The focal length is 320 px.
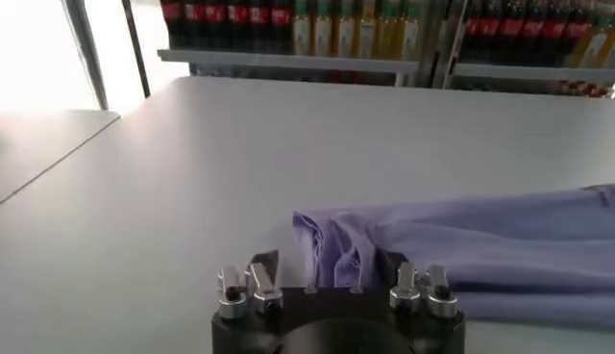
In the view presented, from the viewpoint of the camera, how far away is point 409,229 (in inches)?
10.32

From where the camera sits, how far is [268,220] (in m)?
0.28

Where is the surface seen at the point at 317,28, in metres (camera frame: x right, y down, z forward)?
(0.023, -0.498, 1.035)

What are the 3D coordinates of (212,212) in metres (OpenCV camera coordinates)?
(-0.090, 0.029, 0.290)

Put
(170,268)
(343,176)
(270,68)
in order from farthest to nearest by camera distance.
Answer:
1. (270,68)
2. (343,176)
3. (170,268)

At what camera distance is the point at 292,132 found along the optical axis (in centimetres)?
43.7

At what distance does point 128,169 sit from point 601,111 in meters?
0.75

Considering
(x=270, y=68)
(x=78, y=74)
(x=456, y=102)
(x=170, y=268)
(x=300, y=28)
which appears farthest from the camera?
(x=78, y=74)

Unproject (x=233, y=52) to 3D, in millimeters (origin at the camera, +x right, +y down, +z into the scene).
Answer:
(-258, -429, 1060)

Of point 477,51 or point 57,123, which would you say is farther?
point 477,51

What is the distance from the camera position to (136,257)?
23.7 centimetres

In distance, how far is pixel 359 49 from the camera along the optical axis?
1069mm

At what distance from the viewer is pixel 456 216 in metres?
0.27

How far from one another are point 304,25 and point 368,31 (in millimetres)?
213

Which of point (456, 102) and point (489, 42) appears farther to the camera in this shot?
point (489, 42)

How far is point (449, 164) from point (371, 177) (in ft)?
0.36

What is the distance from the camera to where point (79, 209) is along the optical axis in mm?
276

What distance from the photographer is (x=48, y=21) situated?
5.133 ft

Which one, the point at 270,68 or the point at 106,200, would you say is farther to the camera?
the point at 270,68

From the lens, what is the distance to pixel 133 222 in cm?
26.7

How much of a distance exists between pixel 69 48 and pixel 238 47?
119.4 centimetres

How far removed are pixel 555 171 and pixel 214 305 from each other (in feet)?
1.36

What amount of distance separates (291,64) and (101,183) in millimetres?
878
